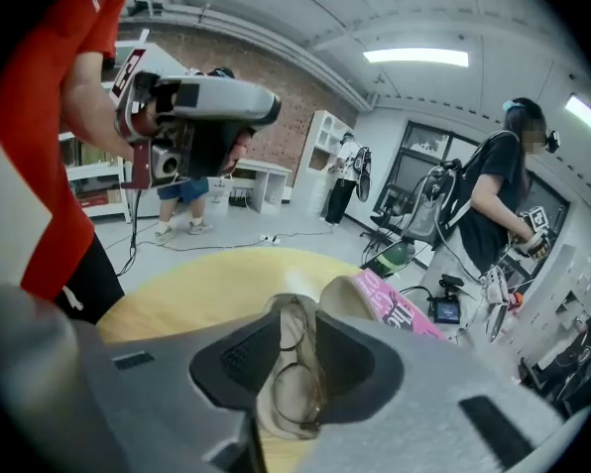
Question: The spot at (362, 153) is how far from the camera? Use a full sentence.
Answer: The z-distance from the camera to the spot at (362, 153) is 7 feet.

Question: Is the spot at (310, 242) less than 4 feet from the camera? Answer yes or no.
Answer: No

Question: For this image, determine the depth of the spot at (383, 159). Use a full sentence.
Answer: Along the camera's viewing axis, the spot at (383, 159) is 9 feet out.

Question: What's the camera depth reading for the spot at (229, 224)? Use a full sentence.
Answer: Measured from the camera, the spot at (229, 224) is 6 feet away.

Question: How far is the spot at (310, 242) located from the spot at (362, 153)? Use a full sentence.
Answer: Going straight from the spot at (310, 242) to the spot at (362, 153) covers 6 feet.

Question: 0.68 feet — is the spot at (249, 132) closer than that to the camera? Answer yes or no.
Answer: Yes

